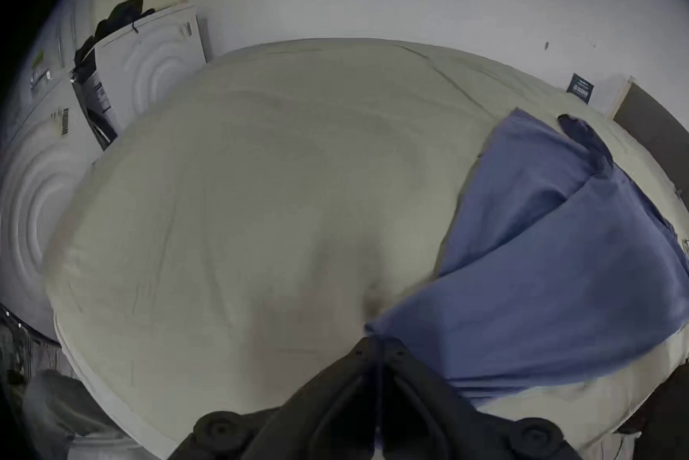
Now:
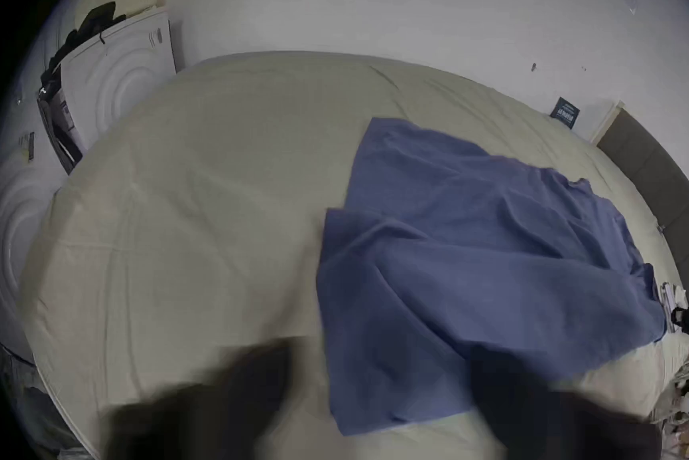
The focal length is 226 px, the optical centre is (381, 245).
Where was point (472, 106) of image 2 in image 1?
[498, 77]
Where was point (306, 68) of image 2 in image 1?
[347, 48]
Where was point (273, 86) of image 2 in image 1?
[324, 58]
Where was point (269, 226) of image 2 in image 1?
[367, 129]
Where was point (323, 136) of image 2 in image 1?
[389, 85]
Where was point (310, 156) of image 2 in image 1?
[384, 95]
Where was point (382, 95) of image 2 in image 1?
[424, 65]
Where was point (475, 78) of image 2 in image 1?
[494, 59]
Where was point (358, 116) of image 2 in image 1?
[411, 76]
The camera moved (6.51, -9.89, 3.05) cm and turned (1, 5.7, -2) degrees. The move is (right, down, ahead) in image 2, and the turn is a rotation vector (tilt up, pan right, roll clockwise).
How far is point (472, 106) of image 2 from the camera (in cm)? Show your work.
In image 1: (498, 77)
Lens distortion: too large to triangulate
Estimated depth ≈ 44.9 cm
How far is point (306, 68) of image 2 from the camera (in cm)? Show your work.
In image 1: (347, 48)
Lens distortion: too large to triangulate
Estimated depth ≈ 43.7 cm
